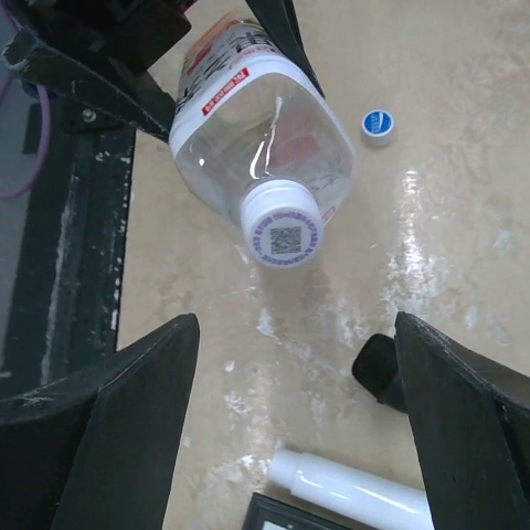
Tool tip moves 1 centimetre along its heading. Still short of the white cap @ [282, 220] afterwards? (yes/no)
Yes.

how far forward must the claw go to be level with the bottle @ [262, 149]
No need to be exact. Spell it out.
Seven centimetres.

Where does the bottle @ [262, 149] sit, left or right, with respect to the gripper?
Left.

